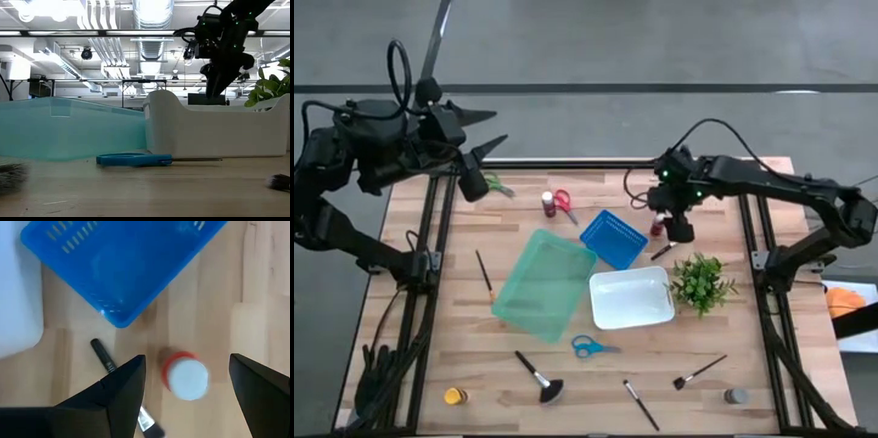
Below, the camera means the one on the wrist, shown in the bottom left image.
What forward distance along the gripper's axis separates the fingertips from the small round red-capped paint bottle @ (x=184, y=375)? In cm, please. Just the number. 1.7
